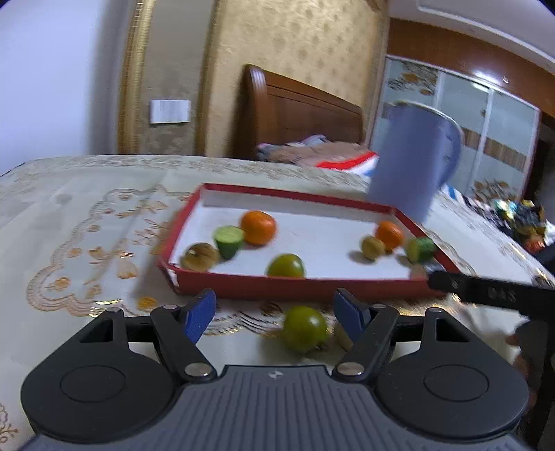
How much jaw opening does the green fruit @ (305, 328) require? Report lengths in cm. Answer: around 3.3 cm
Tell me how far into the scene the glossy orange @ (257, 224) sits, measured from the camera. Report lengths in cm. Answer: around 28.6 cm
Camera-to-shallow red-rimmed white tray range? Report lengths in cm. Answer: around 35.9 cm
